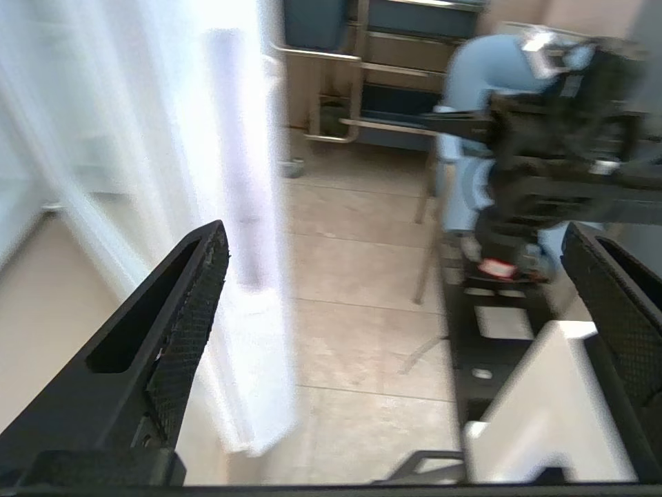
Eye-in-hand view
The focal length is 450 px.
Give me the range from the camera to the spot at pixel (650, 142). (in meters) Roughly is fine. 0.47m
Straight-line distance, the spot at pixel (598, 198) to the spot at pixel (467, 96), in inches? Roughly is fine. 43in
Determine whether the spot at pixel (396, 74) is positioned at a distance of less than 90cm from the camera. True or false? false
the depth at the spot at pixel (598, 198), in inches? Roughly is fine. 20in
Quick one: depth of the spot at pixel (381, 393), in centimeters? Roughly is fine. 138cm
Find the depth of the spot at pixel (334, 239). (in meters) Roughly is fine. 1.85m
